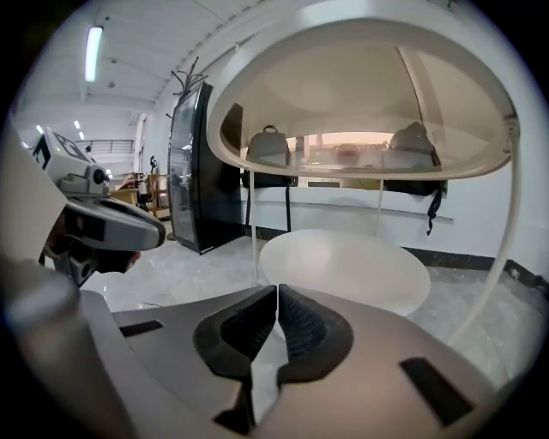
[request] At what distance from the camera does pixel (207, 303) appear?
[reply] Approx. 6.9 cm.
[request] Is the distance from the camera to pixel (171, 219) greater than the distance to pixel (347, 197)? Answer yes or no.
[reply] Yes.
[request] Would you say pixel (364, 297) lies more than 7 cm from where the camera is? Answer yes or no.
[reply] Yes.
[request] Say the depth of pixel (261, 225).
[reply] Approx. 95.9 cm.
[request] Length of the straight line joining pixel (171, 219) and pixel (182, 178)?
[reply] Approx. 37.0 cm.
